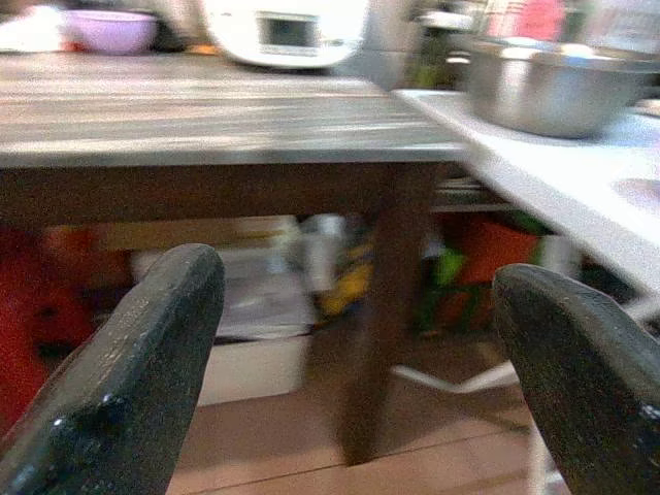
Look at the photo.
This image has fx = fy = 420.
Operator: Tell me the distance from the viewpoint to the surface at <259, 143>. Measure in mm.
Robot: 425 millimetres.
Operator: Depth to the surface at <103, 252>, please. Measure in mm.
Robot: 968 millimetres.
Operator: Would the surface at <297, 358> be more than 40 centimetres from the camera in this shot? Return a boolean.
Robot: True
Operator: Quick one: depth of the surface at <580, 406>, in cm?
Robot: 7.0 centimetres.
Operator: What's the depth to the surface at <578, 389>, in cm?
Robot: 7.0 centimetres.
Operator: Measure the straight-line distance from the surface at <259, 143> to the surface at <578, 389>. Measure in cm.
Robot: 39.5 centimetres.
